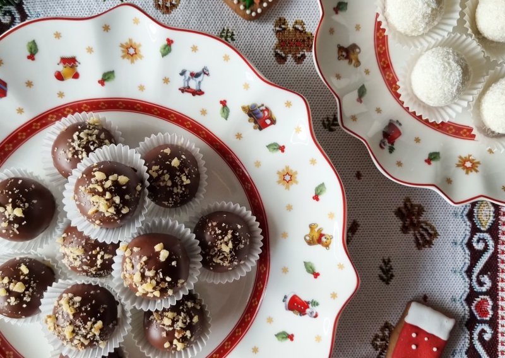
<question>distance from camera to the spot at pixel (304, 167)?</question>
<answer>The spot at pixel (304, 167) appears at a camera distance of 309 millimeters.</answer>
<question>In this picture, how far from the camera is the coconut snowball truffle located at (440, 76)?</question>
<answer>Looking through the camera, the coconut snowball truffle located at (440, 76) is about 298 millimeters away.</answer>
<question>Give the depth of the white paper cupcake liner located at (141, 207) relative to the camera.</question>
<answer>The white paper cupcake liner located at (141, 207) is at a depth of 297 millimeters.</answer>
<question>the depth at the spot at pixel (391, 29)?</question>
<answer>In camera coordinates, the spot at pixel (391, 29) has a depth of 310 millimeters.</answer>
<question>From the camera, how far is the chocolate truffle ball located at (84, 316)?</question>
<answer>In this image, the depth of the chocolate truffle ball located at (84, 316) is roughly 284 millimeters.</answer>
